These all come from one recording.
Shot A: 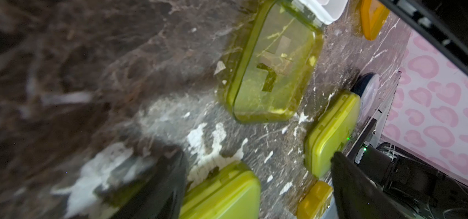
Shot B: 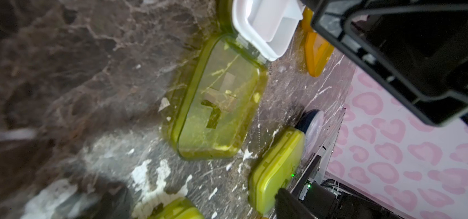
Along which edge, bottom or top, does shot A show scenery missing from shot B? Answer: bottom
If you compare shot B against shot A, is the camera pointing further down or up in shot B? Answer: up
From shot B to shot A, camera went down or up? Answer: down
